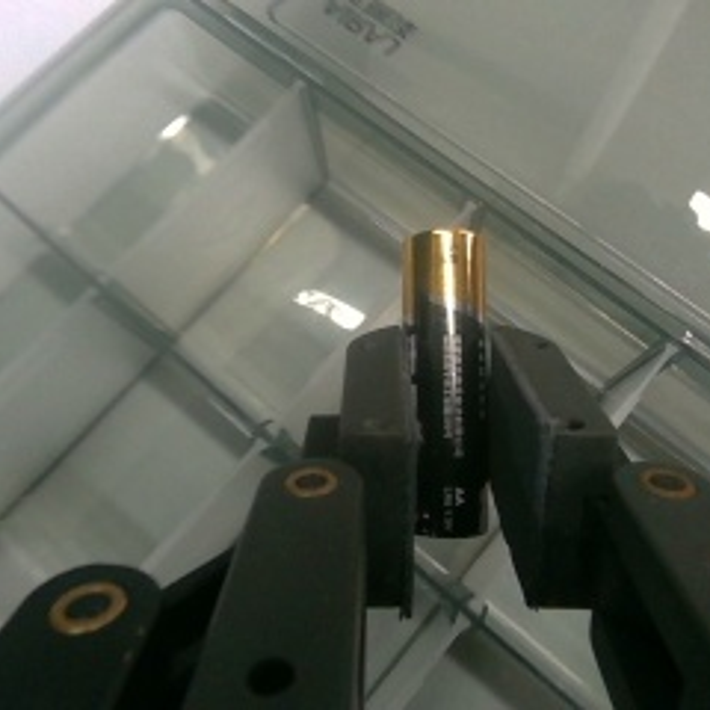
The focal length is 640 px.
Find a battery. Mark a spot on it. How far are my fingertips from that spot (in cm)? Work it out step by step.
Where the fingertips would meet: pixel (436, 403), depth: about 11.2 cm
Battery: pixel (442, 261), depth: about 9.7 cm
Ahead = object depth - fingertip depth = 9.7 - 11.2 = -1.5 cm
Right of the fingertips: about 0.0 cm
Down from the fingertips: about -2.3 cm
Distance = sqrt(ahead^2 + right^2 + down^2) = sqrt((-1.5)^2 + 0.0^2 + (-2.3)^2) = 2.7 cm
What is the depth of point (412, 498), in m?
0.077
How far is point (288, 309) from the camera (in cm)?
17.0
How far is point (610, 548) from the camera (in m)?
0.070
